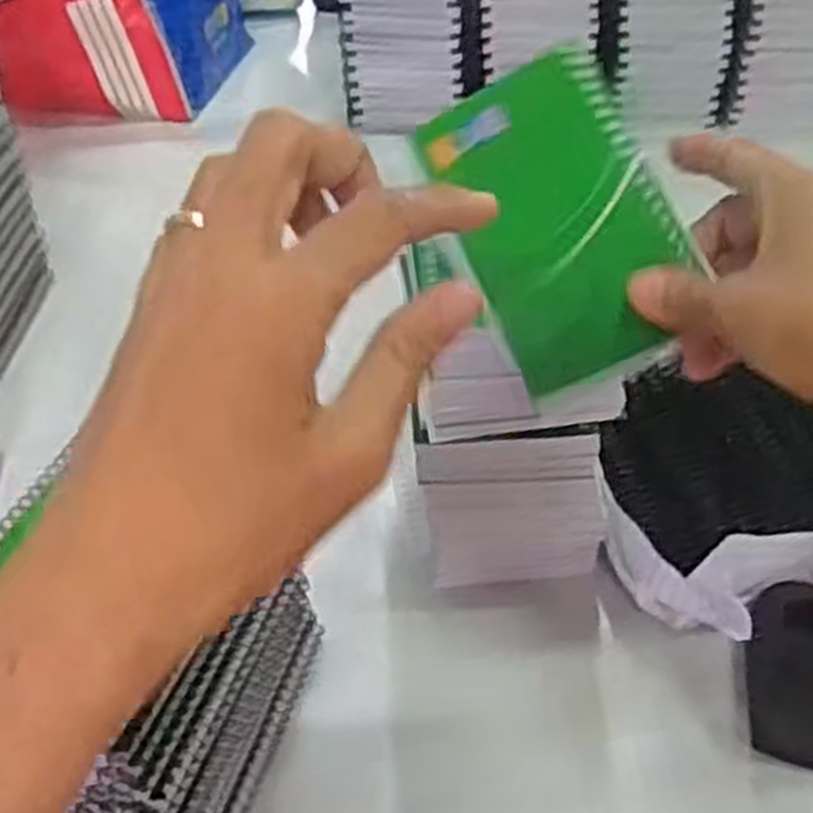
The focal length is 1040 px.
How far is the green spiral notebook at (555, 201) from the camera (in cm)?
40.1
